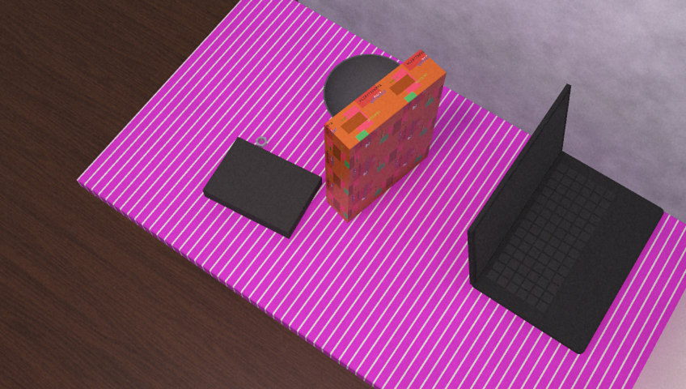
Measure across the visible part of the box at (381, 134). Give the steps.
Physical size ≈ 25.2 cm
Opposite edges: (326, 181), (443, 84)
Size in the image = sqrt((443 - 326)^2 + (181 - 84)^2) = 152 px
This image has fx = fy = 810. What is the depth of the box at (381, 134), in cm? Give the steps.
Distance = focal length * physical size / size in the image = 810 * 25.2 / 152 = 134.3 cm
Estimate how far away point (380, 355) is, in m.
1.333
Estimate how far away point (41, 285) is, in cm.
210.5
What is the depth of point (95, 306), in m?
2.082
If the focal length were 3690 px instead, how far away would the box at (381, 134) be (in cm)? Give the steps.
Distance = focal length * physical size / size in the image = 3690 * 25.2 / 152 = 611.8 cm
